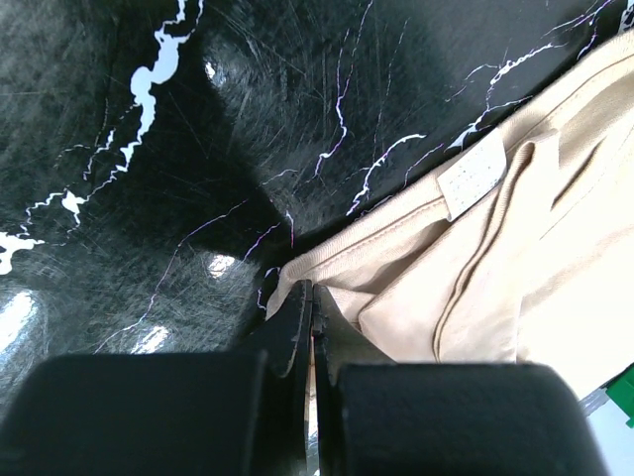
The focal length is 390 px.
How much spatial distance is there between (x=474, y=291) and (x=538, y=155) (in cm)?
7.8

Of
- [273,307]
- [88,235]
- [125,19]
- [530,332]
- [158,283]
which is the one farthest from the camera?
[530,332]

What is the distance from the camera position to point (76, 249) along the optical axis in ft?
0.359

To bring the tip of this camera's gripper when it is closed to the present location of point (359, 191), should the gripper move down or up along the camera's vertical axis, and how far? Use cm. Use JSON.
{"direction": "up", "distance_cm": 3.8}

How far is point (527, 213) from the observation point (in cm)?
17.2

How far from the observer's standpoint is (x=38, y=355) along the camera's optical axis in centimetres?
12.6

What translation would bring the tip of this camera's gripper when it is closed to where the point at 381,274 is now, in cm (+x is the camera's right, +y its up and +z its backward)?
(2.9, 0.5, -1.7)

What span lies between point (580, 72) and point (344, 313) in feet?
0.445

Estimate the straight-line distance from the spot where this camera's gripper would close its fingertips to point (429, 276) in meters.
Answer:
0.060

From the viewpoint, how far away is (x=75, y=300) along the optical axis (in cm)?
12.0

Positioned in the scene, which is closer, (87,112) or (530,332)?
(87,112)

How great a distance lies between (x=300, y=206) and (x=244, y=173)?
1.00 inches

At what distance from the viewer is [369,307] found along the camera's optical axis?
17.1cm

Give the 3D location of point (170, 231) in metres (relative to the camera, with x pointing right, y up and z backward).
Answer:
(-0.046, 0.003, -0.119)

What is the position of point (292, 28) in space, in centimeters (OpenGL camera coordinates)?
(-0.7, 5.5, -9.9)

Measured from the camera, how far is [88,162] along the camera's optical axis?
97 millimetres

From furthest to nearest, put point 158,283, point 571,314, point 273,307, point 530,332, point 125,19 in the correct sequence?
1. point 571,314
2. point 530,332
3. point 273,307
4. point 158,283
5. point 125,19

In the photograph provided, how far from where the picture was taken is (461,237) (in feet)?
0.553

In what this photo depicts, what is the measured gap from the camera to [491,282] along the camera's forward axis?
201 mm

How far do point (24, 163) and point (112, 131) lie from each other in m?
0.021

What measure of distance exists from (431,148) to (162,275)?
0.107m

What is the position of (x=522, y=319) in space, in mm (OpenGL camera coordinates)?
(144, -55, -270)

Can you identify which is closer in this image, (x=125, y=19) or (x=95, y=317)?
(x=125, y=19)

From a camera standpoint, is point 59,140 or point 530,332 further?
point 530,332

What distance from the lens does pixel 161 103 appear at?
9.7 centimetres

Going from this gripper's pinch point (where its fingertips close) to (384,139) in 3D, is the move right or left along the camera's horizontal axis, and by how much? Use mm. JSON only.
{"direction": "right", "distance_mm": 25}

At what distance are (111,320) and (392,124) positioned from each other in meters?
0.116
